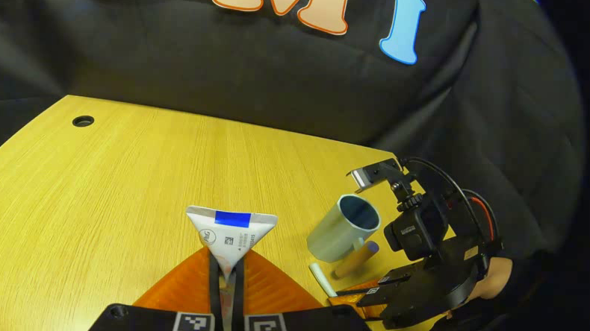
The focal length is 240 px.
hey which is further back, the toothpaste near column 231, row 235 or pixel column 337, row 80 pixel column 337, row 80
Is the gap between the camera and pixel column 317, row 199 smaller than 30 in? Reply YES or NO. YES
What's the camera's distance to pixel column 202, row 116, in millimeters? 584 mm
